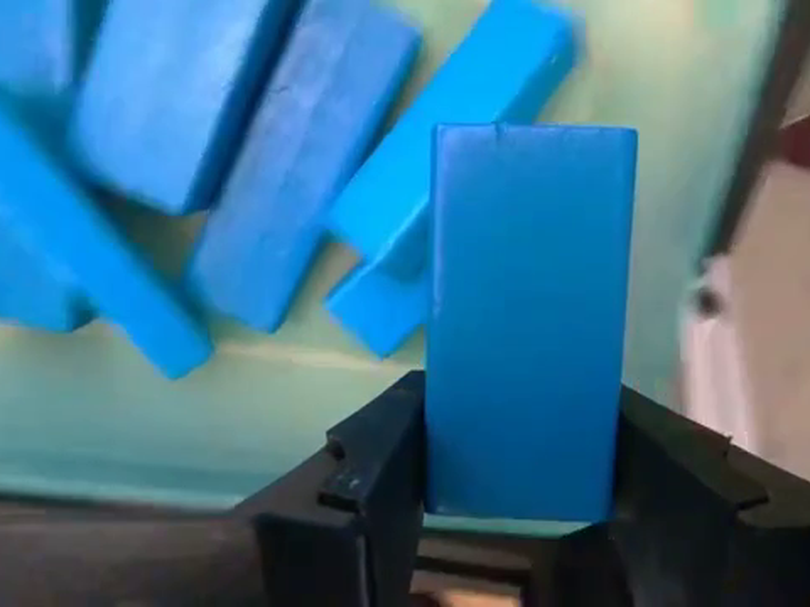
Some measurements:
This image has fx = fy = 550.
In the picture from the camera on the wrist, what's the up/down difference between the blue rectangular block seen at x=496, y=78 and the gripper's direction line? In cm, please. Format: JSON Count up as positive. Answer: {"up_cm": 6.3}
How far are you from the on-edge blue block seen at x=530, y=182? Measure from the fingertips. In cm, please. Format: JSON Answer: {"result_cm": 4.8}
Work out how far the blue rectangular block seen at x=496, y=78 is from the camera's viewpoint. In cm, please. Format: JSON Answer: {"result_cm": 13.9}
